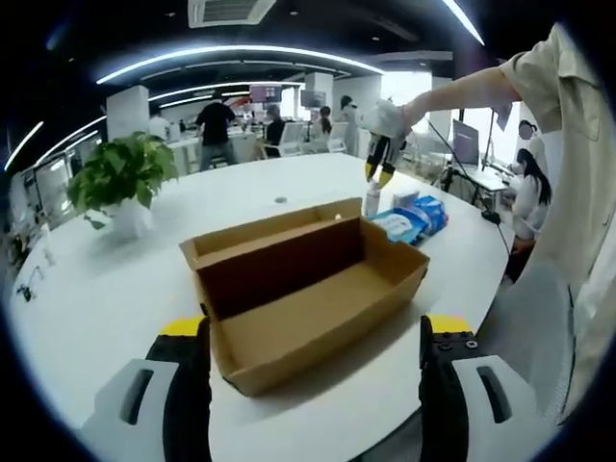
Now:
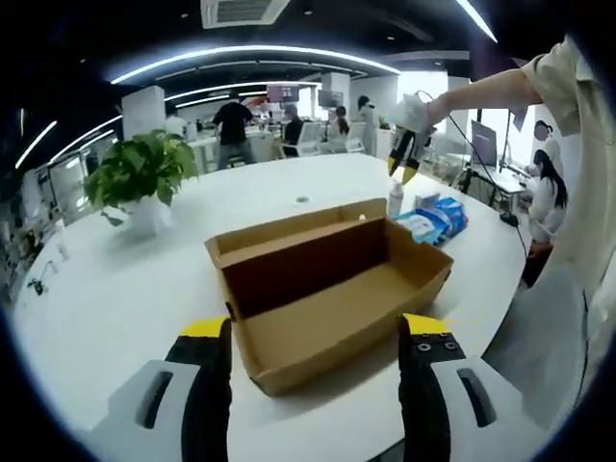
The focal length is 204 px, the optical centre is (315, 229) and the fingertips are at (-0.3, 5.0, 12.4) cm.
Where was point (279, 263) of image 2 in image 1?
[253, 263]
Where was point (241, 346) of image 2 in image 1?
[214, 346]
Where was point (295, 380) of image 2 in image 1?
[269, 380]
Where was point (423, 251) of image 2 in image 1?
[398, 250]
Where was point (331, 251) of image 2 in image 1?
[306, 251]
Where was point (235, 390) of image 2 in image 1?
[214, 388]
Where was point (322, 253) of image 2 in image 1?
[297, 253]
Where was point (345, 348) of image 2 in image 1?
[317, 348]
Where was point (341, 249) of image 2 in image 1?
[316, 249]
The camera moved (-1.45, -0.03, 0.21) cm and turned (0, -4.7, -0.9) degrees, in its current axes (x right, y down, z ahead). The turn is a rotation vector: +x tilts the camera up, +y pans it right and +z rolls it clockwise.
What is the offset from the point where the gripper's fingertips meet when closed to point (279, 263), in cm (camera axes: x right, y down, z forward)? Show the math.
Match in image 1: (253, 263)
Lens distortion: small
Without the rotation = (253, 263) rotated by (0, 4.7, 0.9) degrees = (270, 261)
Shift in x = 270 - 279 = -9 px, too small to triangulate
Depth ≈ 28.1 cm
Right of the camera = (x - centre x) × depth / focal length = (279 - 315) × 28.1 / 204 = -5.0 cm
Down from the camera = (y - centre y) × depth / focal length = (263 - 229) × 28.1 / 204 = 4.7 cm
Offset = (right, down, depth) - fingertips = (-5.0, 4.7, 28.1) - (-0.3, 5.0, 12.4) = (-4.7, -0.3, 15.7) cm
If I closed now, would that point be between the fingertips? no
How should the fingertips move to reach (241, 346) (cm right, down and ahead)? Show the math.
Match in image 1: (214, 346)
Lens distortion: too large to triangulate
Depth ≈ 15.8 cm
Right of the camera ≈ -6.9 cm
Down from the camera ≈ 10.9 cm
Offset = (right, down, depth) - fingertips = (-6.9, 10.9, 15.8) - (-0.3, 5.0, 12.4) = (-6.6, 5.9, 3.4) cm
If I closed now, would that point be between the fingertips? no
